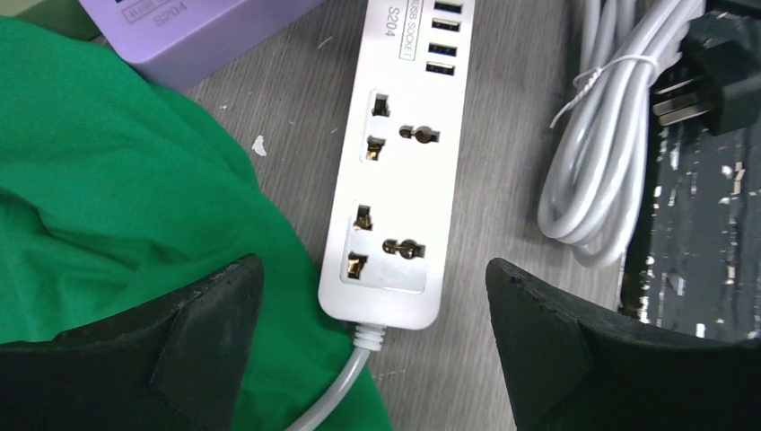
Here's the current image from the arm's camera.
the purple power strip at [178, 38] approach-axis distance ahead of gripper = 8.3 centimetres
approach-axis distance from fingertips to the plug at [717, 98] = 7.4 centimetres
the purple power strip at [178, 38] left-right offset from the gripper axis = left by 8.4 centimetres
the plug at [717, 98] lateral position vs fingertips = right by 15.8 centimetres
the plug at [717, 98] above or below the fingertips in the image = above
